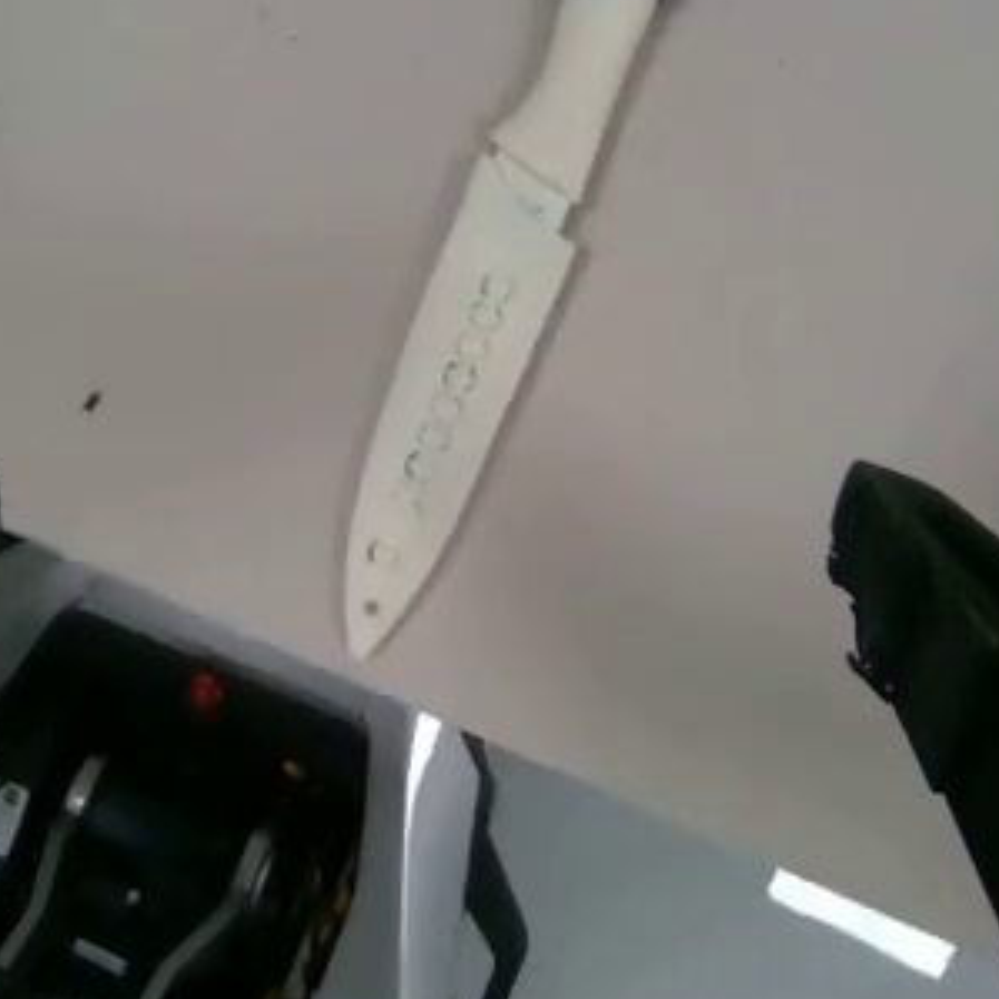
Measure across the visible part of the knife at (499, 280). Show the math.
Actual size ≈ 2.6 cm
Endpoints: (441, 256), (553, 302)
Apparent size = √((553 - 441)² + (302 - 256)²) = 121 px
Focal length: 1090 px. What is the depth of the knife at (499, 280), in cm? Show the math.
Depth = focal length × actual size / apparent size = 1090 × 2.6 / 121 = 23.4 cm
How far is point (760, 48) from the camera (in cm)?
23.1
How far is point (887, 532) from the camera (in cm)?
11.4
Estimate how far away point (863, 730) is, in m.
0.233
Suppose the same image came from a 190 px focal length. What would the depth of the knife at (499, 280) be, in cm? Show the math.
Depth = focal length × actual size / apparent size = 190 × 2.6 / 121 = 4.1 cm
